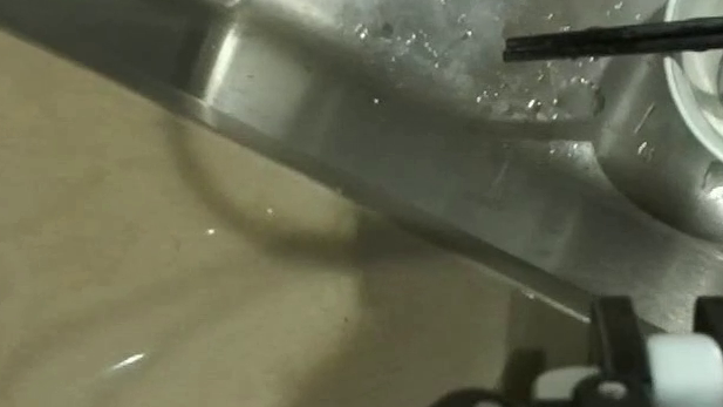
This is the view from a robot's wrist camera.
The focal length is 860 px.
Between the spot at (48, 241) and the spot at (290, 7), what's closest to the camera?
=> The spot at (48, 241), it seems.
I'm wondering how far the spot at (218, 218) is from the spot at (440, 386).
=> Estimated: 7.7 centimeters.
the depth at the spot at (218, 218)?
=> Looks like 24.9 centimeters.
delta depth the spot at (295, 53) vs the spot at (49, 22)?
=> Estimated 12.3 centimeters.
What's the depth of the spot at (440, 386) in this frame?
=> The camera is 23.2 centimeters from the spot at (440, 386).
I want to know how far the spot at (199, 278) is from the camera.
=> It's 25.4 centimeters away.
